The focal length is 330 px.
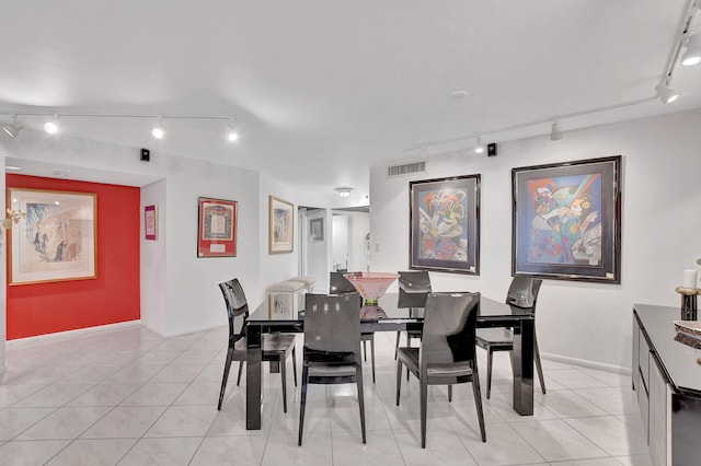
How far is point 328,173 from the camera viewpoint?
18.0 ft

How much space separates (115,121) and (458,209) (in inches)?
150

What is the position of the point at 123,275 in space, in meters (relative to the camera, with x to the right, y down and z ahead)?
(-3.31, 0.62, 4.82)

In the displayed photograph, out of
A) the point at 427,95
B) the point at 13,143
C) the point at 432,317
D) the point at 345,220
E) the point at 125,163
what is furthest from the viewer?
the point at 345,220

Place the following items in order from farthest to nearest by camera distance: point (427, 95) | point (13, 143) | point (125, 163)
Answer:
point (125, 163)
point (13, 143)
point (427, 95)

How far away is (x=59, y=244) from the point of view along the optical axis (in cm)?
425

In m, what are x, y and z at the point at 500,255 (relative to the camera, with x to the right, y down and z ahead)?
(1.75, 0.26, 3.88)

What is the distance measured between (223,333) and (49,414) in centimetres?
214

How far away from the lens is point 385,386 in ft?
9.61

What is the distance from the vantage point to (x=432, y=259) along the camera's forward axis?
14.5 ft

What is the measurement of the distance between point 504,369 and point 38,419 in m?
3.91

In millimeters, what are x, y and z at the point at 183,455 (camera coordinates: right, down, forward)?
(-1014, 1353, 2008)

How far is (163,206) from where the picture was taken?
4.34 meters

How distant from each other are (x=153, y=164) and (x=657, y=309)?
5.30 meters

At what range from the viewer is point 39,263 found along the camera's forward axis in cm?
410

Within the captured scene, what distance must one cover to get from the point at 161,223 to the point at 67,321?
1761 millimetres

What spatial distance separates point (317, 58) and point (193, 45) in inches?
27.9

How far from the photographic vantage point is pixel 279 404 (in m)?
2.63

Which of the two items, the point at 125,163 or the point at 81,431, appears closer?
the point at 81,431

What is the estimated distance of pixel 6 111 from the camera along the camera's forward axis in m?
2.80

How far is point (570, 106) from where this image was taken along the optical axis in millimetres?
2820

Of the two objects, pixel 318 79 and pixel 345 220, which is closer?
pixel 318 79

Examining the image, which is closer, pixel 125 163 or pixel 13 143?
pixel 13 143
